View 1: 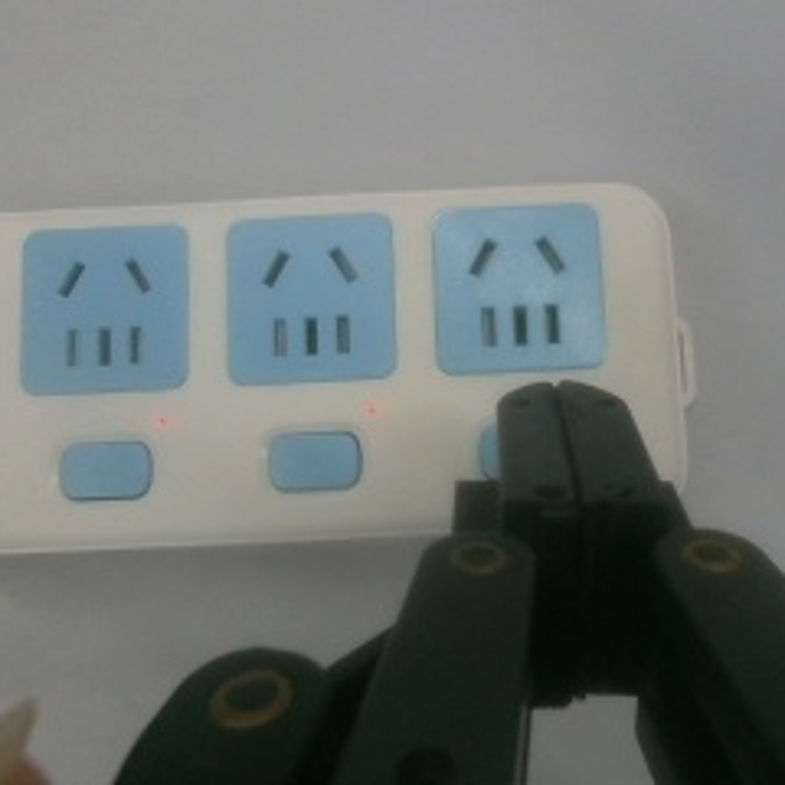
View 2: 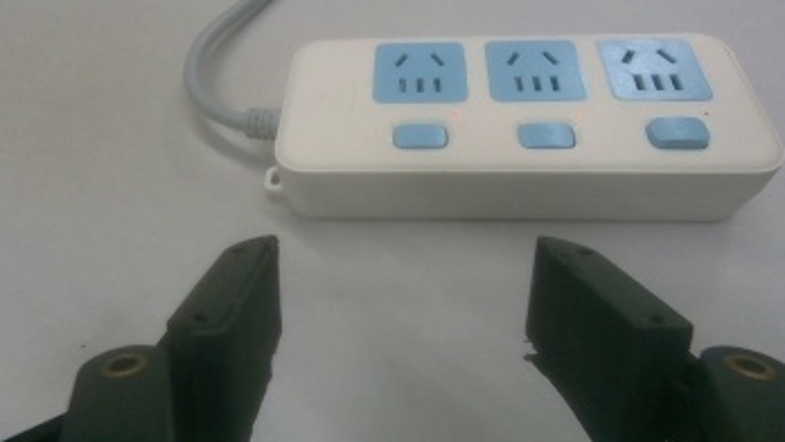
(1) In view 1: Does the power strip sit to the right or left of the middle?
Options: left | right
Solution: left
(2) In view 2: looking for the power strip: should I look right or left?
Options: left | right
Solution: right
